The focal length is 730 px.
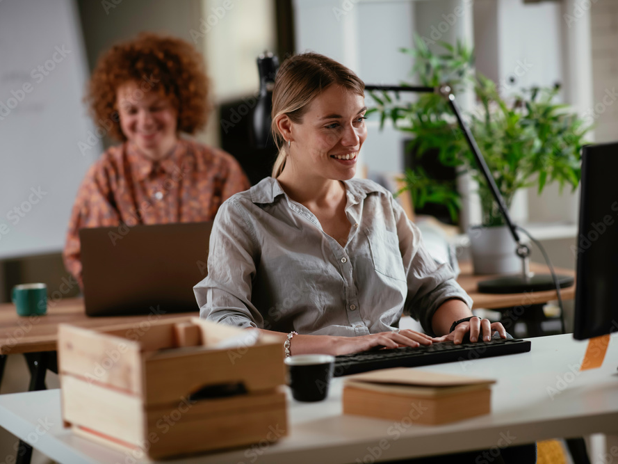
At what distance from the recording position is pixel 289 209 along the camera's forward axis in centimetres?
170

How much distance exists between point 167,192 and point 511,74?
76.8 inches

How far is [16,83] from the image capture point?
3.10m

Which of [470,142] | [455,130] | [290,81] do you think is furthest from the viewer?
[455,130]

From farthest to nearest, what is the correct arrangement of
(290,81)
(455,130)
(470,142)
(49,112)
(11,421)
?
(49,112) → (455,130) → (470,142) → (290,81) → (11,421)

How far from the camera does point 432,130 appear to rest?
107 inches

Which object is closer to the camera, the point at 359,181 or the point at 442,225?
the point at 359,181

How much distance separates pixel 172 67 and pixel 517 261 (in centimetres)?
161

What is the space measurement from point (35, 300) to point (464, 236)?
2210mm

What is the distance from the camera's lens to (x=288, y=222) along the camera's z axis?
169 centimetres

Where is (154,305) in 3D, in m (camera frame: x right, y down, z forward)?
(-0.44, 0.21, 2.11)

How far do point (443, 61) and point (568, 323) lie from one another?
1589mm

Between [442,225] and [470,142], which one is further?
[442,225]

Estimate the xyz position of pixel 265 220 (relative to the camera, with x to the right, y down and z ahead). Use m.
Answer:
(-0.10, -0.03, 1.67)

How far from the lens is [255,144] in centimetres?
226

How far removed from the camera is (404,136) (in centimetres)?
394

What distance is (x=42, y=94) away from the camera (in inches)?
125

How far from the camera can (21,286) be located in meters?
2.21

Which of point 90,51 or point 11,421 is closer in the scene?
point 11,421

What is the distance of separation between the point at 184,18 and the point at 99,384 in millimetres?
2881

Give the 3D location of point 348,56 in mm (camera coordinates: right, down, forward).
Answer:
(190, -842, 3535)

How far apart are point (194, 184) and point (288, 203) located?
126 centimetres

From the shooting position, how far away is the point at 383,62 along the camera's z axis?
158 inches
